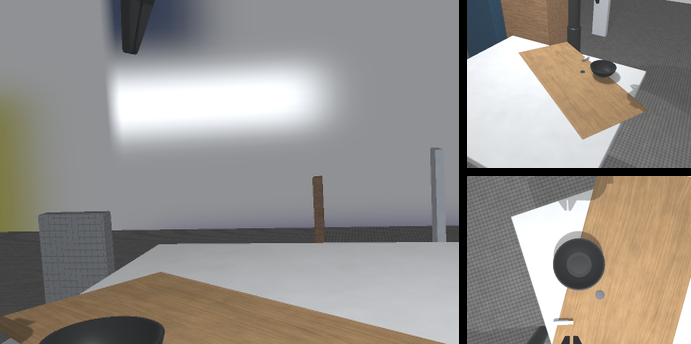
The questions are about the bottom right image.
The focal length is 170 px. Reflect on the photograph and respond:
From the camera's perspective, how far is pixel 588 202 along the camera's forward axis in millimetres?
419

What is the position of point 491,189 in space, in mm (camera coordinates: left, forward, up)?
(612, 1187, 492)

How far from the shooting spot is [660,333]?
401 mm

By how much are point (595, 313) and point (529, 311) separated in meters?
0.861

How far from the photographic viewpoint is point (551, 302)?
408mm

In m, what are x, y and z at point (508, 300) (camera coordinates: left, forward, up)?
(0.492, 1.147, -0.279)

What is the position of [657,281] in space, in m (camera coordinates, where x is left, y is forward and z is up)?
(-0.187, 0.407, -0.053)

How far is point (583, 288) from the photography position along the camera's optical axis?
1.205 feet

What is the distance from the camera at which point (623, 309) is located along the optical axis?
15.91 inches

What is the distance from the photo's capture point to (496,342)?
1.133m

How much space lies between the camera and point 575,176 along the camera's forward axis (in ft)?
3.886

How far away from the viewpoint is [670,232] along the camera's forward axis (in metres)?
0.412

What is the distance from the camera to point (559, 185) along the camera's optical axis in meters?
1.183
